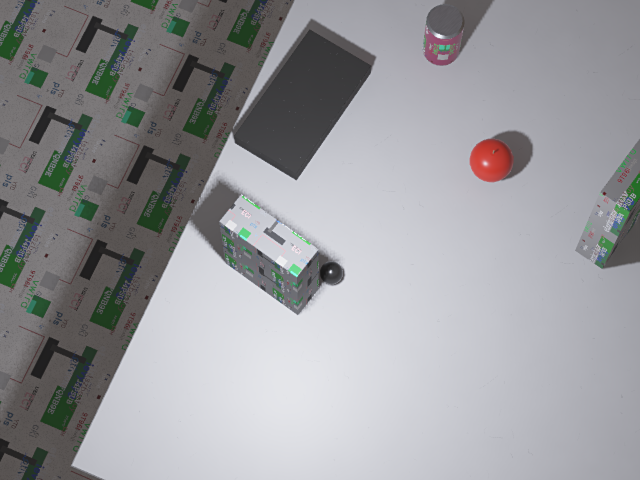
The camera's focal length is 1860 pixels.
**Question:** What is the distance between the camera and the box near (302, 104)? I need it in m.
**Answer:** 3.25 metres.

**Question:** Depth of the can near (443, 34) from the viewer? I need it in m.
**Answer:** 3.20 metres.

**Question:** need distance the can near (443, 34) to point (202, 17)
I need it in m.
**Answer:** 1.17 metres.

